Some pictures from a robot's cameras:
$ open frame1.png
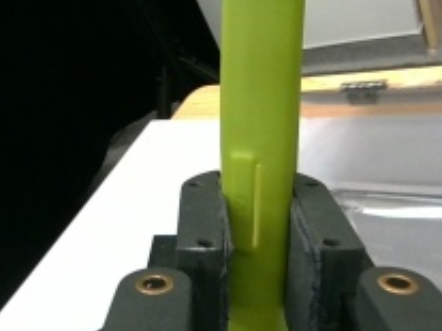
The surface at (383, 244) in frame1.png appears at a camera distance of 0.33 metres.
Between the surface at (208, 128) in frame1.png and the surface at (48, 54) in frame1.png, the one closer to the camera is the surface at (208, 128) in frame1.png.
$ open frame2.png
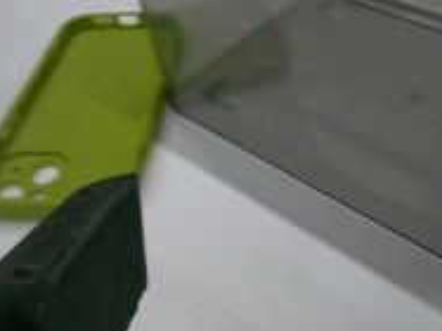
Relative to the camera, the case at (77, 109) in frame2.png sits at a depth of 0.28 metres.
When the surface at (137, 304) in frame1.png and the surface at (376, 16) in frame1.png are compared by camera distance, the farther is the surface at (376, 16) in frame1.png.
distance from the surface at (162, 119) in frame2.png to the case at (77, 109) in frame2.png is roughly 0.05 metres
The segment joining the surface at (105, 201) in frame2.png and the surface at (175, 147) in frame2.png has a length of 0.17 metres.
